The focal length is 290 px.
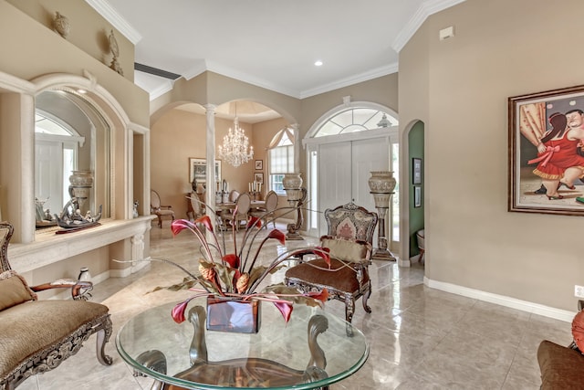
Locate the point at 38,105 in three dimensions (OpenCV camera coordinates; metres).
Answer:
(-2.48, -0.87, 2.84)

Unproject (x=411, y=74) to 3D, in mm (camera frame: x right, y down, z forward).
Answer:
(1680, -1699, 4102)

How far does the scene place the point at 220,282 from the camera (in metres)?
1.52

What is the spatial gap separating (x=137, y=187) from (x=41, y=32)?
7.72 feet

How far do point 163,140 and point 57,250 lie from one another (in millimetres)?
6479

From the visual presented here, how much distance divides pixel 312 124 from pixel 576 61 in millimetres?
4714

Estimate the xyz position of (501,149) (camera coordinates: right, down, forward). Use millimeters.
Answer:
(2263, -493, 3143)

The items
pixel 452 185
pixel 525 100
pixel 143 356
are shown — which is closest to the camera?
pixel 143 356

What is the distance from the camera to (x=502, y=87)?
122 inches

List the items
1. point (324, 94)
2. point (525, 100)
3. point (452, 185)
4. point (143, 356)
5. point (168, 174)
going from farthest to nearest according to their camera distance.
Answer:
1. point (168, 174)
2. point (324, 94)
3. point (452, 185)
4. point (525, 100)
5. point (143, 356)

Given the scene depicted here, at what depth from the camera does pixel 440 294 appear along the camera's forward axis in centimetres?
348

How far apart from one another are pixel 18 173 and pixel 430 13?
4705 millimetres

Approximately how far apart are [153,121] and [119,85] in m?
3.21

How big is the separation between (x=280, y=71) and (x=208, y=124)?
1.77 metres

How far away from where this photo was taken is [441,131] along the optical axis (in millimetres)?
3582

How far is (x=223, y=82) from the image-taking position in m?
5.54

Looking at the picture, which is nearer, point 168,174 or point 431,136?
point 431,136

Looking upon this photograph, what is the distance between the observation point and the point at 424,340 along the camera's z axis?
8.07ft

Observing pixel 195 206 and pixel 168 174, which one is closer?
pixel 195 206

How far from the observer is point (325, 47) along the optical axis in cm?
474

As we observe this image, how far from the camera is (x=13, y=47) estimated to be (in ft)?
7.82

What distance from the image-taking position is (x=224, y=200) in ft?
28.0

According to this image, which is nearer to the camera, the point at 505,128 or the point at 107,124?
the point at 505,128
